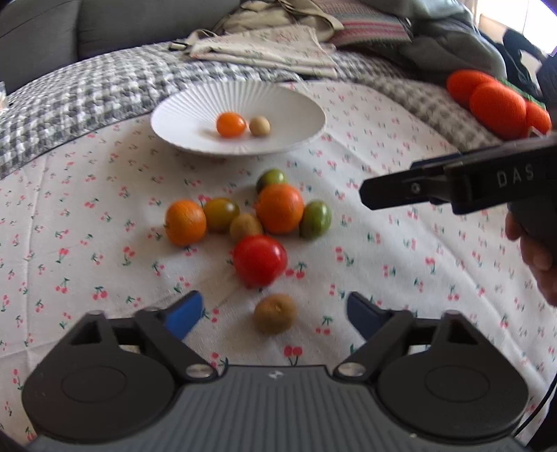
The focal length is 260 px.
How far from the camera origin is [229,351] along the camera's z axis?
15.5 centimetres

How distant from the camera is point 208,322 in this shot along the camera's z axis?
0.167 m

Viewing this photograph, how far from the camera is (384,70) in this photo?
0.556 m

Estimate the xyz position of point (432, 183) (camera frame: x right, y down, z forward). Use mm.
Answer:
(82, -26, 116)

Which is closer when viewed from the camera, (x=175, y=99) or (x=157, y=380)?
(x=157, y=380)

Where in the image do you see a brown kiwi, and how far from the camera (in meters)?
(275, 318), 0.155 meters

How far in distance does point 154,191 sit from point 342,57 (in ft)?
1.859

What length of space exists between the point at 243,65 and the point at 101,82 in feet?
0.867

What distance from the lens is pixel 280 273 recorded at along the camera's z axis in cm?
18.1

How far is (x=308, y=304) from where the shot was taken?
0.182 metres

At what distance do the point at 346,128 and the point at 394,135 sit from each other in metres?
0.080

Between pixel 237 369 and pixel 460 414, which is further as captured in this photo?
pixel 237 369

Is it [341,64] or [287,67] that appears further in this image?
[341,64]

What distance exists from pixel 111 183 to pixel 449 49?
0.776 meters

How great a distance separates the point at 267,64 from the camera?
422 millimetres

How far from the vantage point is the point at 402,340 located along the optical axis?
7.7cm

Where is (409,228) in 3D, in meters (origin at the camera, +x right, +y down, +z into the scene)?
(0.136, -0.005, 0.239)

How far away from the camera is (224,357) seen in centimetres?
15.2
